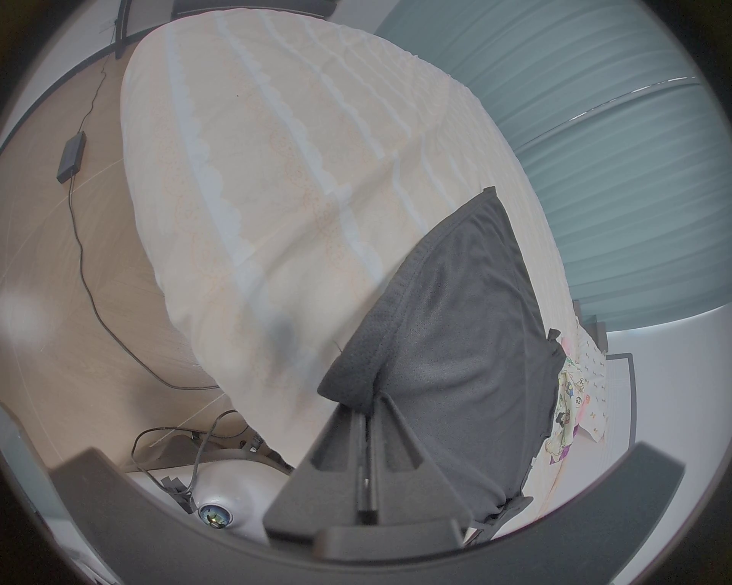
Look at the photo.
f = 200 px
Operator: depth from camera for the point at (x=401, y=247)
Robot: approximately 16 centimeters
Operator: How much deeper does the point at (x=482, y=291) sit in the image than the point at (x=272, y=123)?
Robot: approximately 8 centimeters
Operator: Kindly provide the distance between the point at (x=401, y=247) and the point at (x=482, y=291).
Robot: approximately 11 centimeters
Operator: Distance of the point at (x=219, y=234) from the lens?
Robot: approximately 9 centimeters
